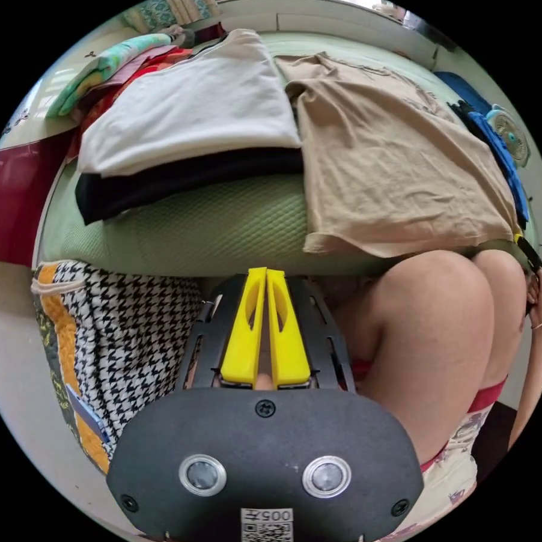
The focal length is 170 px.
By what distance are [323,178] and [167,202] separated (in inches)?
8.89

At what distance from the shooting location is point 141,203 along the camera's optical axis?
16.5 cm

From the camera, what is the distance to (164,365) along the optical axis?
388 millimetres

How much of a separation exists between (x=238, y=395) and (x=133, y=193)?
0.24 m

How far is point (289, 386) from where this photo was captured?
2.37 inches

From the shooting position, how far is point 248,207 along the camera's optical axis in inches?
8.42

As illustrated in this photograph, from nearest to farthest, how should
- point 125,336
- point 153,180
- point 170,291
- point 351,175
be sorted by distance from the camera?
point 153,180, point 351,175, point 125,336, point 170,291

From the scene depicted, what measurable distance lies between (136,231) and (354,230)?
332 millimetres

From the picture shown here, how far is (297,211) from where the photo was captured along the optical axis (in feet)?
0.69

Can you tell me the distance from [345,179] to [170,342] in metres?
0.59

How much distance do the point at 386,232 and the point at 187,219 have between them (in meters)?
0.29

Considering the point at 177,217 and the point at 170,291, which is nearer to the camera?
the point at 177,217

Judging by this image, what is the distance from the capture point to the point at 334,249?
211 millimetres

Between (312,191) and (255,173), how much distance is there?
0.242ft

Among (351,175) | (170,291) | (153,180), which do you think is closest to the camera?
(153,180)

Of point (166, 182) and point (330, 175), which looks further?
point (330, 175)

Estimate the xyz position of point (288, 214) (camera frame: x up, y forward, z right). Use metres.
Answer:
(0.073, 0.213, 0.023)

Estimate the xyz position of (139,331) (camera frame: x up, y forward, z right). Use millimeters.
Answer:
(-157, 350, -351)

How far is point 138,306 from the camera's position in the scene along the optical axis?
1.152 ft

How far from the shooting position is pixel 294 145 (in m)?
0.18

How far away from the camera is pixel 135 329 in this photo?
0.34 meters

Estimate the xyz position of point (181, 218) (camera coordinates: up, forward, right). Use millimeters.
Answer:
(77, 219, -128)
